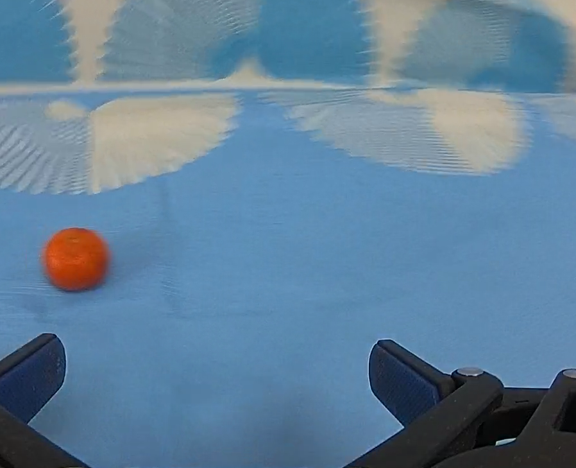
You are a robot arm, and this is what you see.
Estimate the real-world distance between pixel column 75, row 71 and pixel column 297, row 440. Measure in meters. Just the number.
0.384

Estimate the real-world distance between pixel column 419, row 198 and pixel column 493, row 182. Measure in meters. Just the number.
0.080

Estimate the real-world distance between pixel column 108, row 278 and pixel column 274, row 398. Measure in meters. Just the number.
0.118

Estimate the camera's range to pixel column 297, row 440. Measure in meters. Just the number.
0.201

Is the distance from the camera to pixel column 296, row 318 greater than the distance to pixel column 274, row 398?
yes

